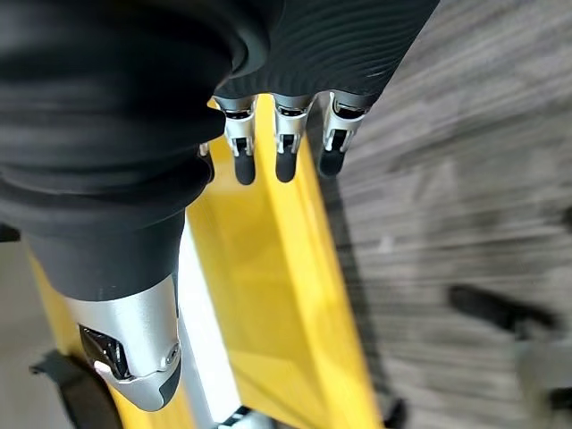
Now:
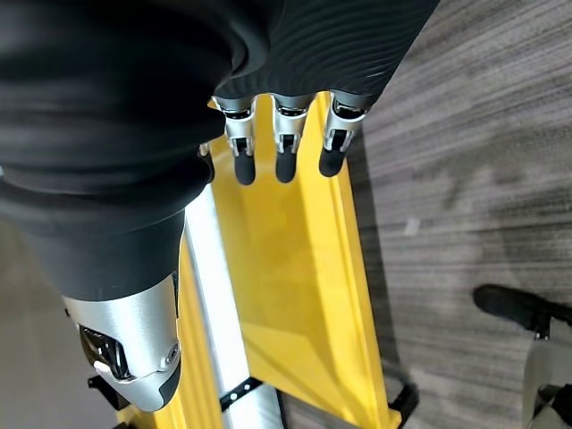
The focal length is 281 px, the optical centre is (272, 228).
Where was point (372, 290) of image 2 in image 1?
[354, 306]
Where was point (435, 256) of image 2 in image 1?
[410, 271]
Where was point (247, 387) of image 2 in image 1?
[237, 416]
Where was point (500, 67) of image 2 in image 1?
[453, 92]
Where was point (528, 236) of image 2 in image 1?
[493, 248]
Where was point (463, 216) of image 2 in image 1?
[432, 231]
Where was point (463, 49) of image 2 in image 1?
[417, 76]
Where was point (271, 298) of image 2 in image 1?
[255, 323]
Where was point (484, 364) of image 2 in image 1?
[466, 373]
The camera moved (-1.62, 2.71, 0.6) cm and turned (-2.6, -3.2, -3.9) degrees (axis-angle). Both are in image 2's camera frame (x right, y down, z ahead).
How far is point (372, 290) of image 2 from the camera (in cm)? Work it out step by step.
In image 1: (354, 306)
Lens distortion: small
With the camera's turn undone = (354, 306) rotated by (2.6, 3.2, 3.9) degrees = (365, 300)
Shift in y = 300 - 290 = 10 px
Pixels from centre = 300 - 228 = 72 px
Depth = (focal length * move down - pixels from centre * move ahead) / shift = (281 * 2.71 - 72 * 0.6) / 10 = (761.51 - 43.2) / 10 = 718.31 / 10 = 71.8 cm
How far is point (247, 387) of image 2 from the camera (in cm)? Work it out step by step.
In image 1: (237, 416)
Lens distortion: small
With the camera's turn undone = (237, 416) rotated by (2.6, 3.2, 3.9) degrees = (242, 395)
Shift in y = 395 - 387 = 8 px, too small to triangulate
Depth by eye ≈ 86.0 cm
